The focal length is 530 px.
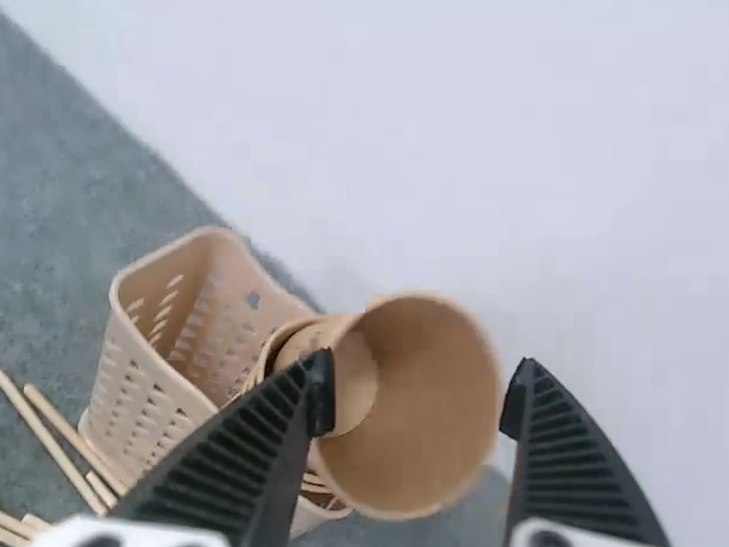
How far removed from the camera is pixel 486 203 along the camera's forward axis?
363 mm

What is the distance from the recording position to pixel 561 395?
109 millimetres

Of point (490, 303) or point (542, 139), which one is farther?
point (490, 303)

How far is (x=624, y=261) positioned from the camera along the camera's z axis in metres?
0.338

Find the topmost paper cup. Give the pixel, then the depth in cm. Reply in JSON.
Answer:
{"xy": [419, 431], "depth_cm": 21.2}

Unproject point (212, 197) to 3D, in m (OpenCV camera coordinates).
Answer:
(-0.137, -0.068, 0.489)

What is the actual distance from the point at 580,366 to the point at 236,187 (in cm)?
31.5

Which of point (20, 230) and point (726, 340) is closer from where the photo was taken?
point (726, 340)

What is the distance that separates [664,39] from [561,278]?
0.507 ft

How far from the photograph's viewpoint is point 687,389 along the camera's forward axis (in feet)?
1.195

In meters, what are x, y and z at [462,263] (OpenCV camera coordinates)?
(0.072, -0.007, 0.395)

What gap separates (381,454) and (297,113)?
0.890 ft

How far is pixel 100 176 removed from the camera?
1.498 ft

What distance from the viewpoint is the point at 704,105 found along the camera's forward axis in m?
0.280

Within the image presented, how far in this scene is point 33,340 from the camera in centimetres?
36.0

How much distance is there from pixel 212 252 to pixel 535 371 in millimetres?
217

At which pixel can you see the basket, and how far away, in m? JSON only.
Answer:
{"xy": [176, 324], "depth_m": 0.326}

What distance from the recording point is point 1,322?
1.173 ft

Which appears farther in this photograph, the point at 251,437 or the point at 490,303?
the point at 490,303
